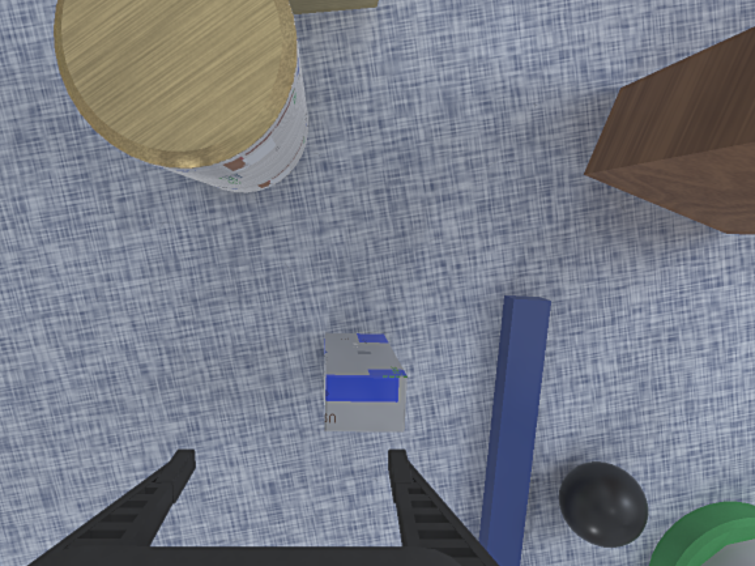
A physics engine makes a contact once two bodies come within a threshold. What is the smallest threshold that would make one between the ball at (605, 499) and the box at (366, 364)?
11.2 centimetres
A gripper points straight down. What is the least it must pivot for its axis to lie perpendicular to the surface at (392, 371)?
88°
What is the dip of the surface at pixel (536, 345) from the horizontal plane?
0°
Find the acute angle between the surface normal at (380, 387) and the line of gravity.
0°
